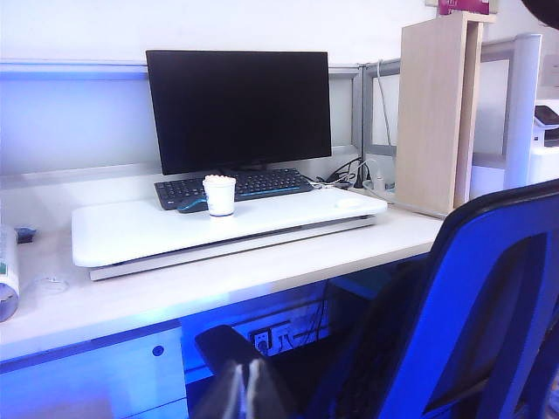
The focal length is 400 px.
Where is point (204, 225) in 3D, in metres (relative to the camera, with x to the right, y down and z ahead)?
(-0.189, 0.035, 0.911)

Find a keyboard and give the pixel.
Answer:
[239,186]

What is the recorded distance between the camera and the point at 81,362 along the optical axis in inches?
30.69

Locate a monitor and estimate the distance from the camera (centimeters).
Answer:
[238,108], 120.1 centimeters

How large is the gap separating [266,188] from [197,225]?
1.015ft

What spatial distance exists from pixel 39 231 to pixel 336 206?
2.724 ft

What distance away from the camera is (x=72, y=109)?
3.661 ft

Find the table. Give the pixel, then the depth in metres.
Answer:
(262, 280), 0.747 metres

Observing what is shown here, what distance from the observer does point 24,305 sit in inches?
27.20

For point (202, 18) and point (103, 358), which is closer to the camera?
point (103, 358)

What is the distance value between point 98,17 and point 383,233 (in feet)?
3.17

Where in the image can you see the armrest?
(227, 345)

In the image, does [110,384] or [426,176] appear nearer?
[110,384]

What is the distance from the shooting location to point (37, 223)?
112.2cm

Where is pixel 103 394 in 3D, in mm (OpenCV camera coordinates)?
(-372, 373, 808)

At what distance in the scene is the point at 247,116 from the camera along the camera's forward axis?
1.22 meters

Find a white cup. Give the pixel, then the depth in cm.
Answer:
[220, 195], 93.9 cm

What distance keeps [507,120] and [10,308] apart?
1.18 meters

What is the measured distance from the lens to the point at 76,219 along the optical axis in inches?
39.77

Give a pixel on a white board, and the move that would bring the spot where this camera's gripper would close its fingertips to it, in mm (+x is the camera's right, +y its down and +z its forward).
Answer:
(131, 232), offset (-335, 11, 785)

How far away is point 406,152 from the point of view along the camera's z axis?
47.66 inches

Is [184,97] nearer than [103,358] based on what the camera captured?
No

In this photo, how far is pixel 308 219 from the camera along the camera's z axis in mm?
957
